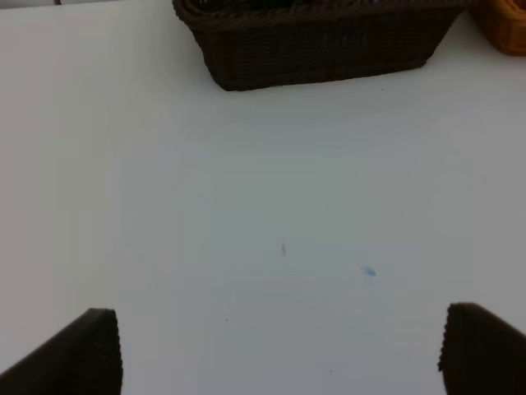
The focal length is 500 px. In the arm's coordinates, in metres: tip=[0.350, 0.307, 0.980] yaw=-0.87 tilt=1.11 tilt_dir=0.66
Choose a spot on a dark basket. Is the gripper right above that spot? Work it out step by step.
Dark basket: pixel (320, 48)
Spot straight below the gripper: below the picture
Gap right in the picture ≈ 0.070 m
Gap up in the picture ≈ 0.393 m
Picture right, in the arm's axes = (cos(yaw), sin(yaw)) = (cos(-0.87), sin(-0.87)) = (0.645, -0.764)
Picture up, in the arm's axes = (-sin(yaw), cos(yaw)) = (0.764, 0.645)
Move = gap right * picture right + gap up * picture up = 0.070 * (0.645, -0.764) + 0.393 * (0.764, 0.645) = (0.345, 0.200) m
New position = tip + move = (0.350, 0.307) + (0.345, 0.200) = (0.695, 0.507) m
Distance to move = sqrt(0.345^2 + 0.200^2) = 0.399 m
Lined up (within 0.02 m)? 0.399 >= 0.02, so no
